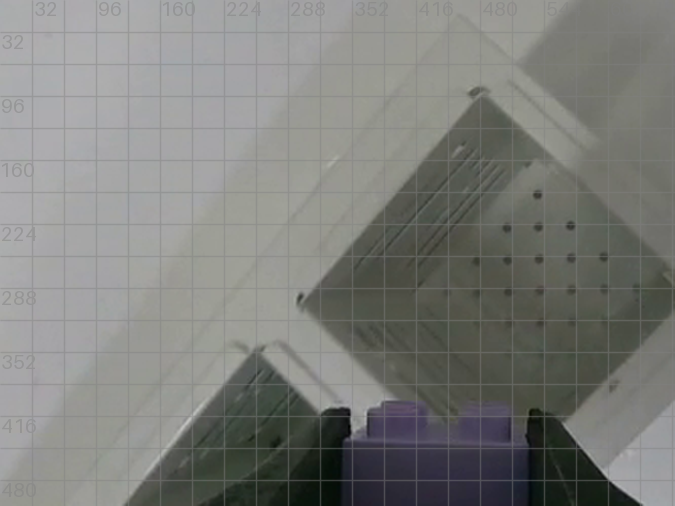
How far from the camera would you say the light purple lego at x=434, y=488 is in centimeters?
12.7
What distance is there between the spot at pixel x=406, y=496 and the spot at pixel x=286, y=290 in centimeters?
10.4
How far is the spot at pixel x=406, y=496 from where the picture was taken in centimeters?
12.7
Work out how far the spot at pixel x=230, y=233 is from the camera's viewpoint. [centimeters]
37.9
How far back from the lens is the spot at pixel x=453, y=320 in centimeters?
31.5
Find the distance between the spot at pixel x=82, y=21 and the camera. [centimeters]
40.9
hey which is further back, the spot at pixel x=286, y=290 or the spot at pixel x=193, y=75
spot at pixel x=193, y=75
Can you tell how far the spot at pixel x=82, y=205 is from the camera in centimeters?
40.9
